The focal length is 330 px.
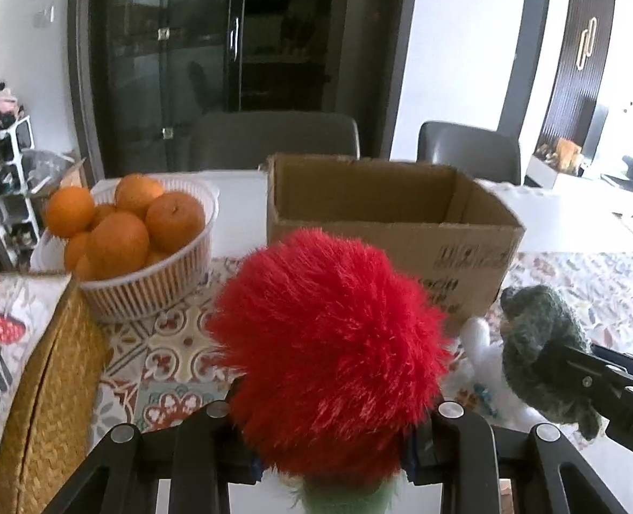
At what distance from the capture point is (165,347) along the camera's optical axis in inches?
12.55

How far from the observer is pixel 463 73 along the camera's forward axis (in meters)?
1.300

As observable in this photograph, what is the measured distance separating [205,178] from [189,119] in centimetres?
100.9

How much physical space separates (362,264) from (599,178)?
3.562 meters

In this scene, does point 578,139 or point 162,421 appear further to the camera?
point 578,139

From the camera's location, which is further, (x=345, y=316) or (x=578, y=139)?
(x=578, y=139)

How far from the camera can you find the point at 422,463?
0.205 ft

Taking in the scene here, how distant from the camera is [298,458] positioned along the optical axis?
0.068 m

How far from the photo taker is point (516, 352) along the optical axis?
0.407ft

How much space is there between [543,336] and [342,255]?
0.110m

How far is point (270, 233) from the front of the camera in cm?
24.3

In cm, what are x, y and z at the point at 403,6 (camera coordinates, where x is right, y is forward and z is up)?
(35.7, 109.0, 108.5)

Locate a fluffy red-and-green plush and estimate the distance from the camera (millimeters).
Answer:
(332,356), 69 millimeters

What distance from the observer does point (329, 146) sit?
0.686 meters

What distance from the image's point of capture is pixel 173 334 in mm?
333

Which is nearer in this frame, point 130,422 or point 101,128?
point 130,422

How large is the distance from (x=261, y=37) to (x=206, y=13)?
0.461 metres

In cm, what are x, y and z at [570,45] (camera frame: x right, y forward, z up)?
(211.8, 173.6, 183.1)
